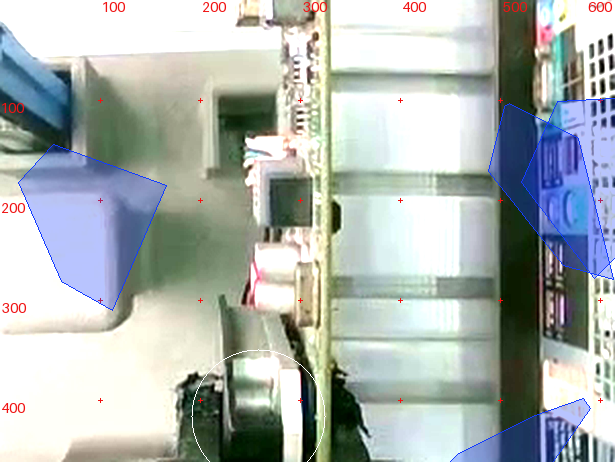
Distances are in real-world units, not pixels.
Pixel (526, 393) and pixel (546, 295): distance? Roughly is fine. Close to 0.04 m.
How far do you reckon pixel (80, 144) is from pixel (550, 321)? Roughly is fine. approx 0.18 m
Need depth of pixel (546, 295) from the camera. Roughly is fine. Roughly 0.30 m from the viewpoint.
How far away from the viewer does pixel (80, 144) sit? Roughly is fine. The depth is 0.26 m.
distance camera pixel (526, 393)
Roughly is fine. Pixel (526, 393) sits about 0.30 m away.
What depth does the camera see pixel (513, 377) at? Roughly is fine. The depth is 0.30 m.
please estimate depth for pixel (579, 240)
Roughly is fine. Estimated at 0.27 m.
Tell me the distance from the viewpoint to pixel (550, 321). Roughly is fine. I'd say 0.30 m.
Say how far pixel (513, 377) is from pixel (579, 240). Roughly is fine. The distance is about 0.06 m.
